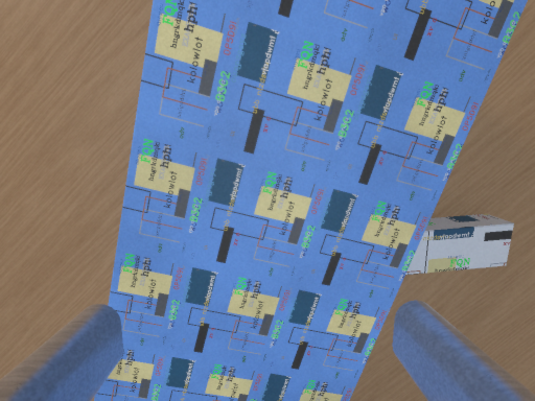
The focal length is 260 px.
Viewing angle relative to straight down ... 15°
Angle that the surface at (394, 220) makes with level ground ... 0°
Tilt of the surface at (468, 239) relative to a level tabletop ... 0°
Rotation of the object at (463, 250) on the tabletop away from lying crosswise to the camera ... 4°
